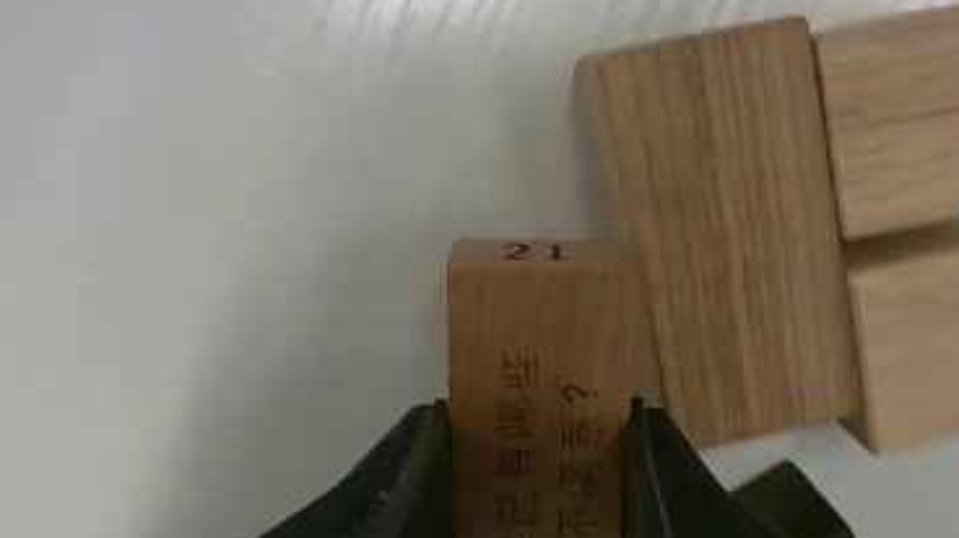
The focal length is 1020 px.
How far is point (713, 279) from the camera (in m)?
0.143
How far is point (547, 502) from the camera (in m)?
0.138
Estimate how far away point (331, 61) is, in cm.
15.8
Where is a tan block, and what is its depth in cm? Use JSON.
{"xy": [921, 89], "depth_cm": 14.0}
